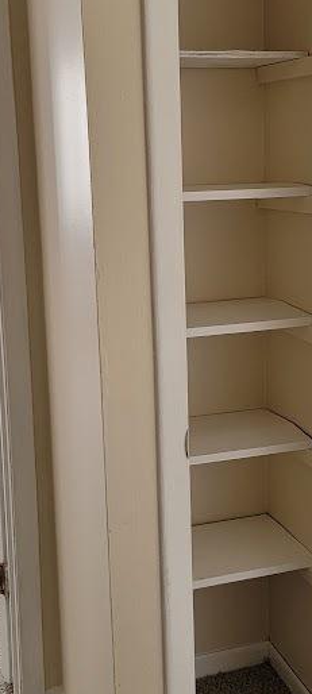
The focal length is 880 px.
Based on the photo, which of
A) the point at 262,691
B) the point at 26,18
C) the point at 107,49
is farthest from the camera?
the point at 262,691

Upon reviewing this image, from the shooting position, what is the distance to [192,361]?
230cm

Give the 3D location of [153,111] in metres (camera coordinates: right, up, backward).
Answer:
(0.00, 0.41, -1.53)

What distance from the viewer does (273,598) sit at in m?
2.53

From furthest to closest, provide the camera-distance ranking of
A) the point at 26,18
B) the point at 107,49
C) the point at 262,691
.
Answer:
the point at 262,691 → the point at 26,18 → the point at 107,49

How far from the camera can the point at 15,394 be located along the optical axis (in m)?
2.21

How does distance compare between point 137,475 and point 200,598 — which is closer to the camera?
point 137,475

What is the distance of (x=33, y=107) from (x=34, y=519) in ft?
3.38

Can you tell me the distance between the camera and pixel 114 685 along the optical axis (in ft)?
5.67

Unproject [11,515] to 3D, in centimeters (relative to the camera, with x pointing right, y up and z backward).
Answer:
(-37, -43, -230)

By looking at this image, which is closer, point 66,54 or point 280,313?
point 66,54

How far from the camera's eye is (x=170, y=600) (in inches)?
68.1

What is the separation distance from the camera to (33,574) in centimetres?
232

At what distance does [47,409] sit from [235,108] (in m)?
0.90

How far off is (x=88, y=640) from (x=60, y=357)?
623 millimetres

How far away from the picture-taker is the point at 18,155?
6.86 ft

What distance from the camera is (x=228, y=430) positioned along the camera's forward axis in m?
2.22

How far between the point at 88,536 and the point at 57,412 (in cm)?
36

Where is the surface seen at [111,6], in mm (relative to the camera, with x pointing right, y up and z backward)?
(-76, 579, -1479)

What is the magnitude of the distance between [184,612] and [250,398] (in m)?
0.79

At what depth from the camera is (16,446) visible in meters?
2.24

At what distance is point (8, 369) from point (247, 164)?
0.80 metres
